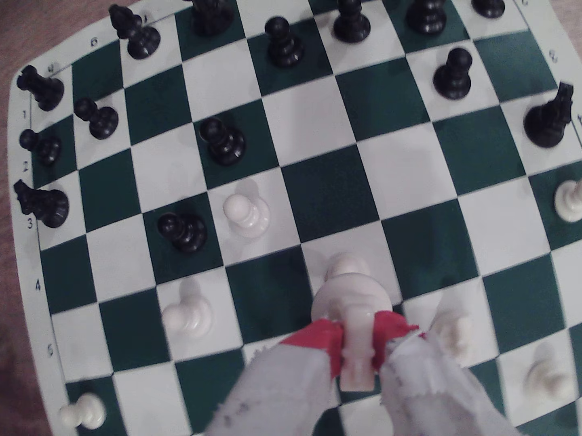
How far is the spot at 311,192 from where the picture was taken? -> Around 22.7 centimeters.
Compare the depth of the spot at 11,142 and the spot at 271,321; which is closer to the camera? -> It looks like the spot at 271,321 is nearer.
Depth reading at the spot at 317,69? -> It's about 23.8 centimeters away.
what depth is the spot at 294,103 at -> The camera is 23.7 centimeters from the spot at 294,103.
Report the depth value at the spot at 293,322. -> Its depth is about 21.9 centimeters.
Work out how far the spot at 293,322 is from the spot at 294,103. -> roughly 10.3 centimeters
